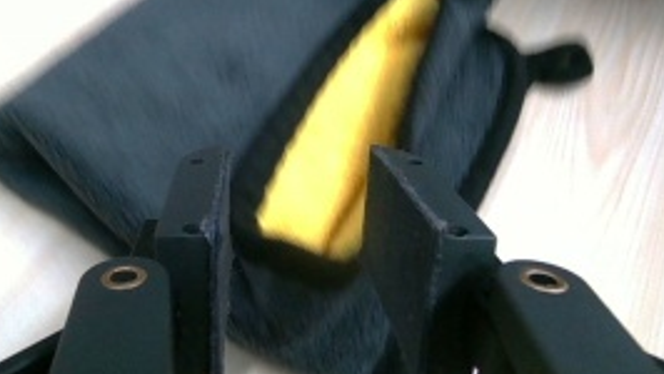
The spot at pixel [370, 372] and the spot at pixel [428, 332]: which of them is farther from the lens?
the spot at pixel [370, 372]
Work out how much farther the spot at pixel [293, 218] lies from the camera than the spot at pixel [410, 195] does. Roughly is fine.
75 mm
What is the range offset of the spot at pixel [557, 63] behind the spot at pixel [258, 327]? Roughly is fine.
125 mm
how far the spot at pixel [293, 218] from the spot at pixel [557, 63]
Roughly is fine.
174 mm
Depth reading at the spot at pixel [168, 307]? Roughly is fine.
64 mm
